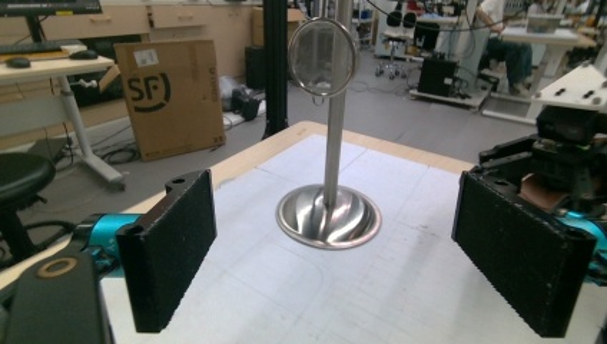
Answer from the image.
Q1. Depth estimate for the point at x=168, y=56, please.
A1. 5.4ft.

Q2. Measure the straight-line distance from the point at x=88, y=125 to the point at x=168, y=56.
A2. 3.4ft.

Q3. Estimate, in the real 3D scene, the distance from the point at x=19, y=225 to the point at x=417, y=106.
A3. 9.6ft.

Q4. How far is the point at x=374, y=324 away from the point at x=57, y=113?
A4. 6.1ft.

Q5. What depth would a depth sensor at the camera report for the point at x=470, y=146?
A5. 7.2ft.

Q6. What's the distance to the point at x=417, y=106 from the camera position?
A6. 9.7ft.

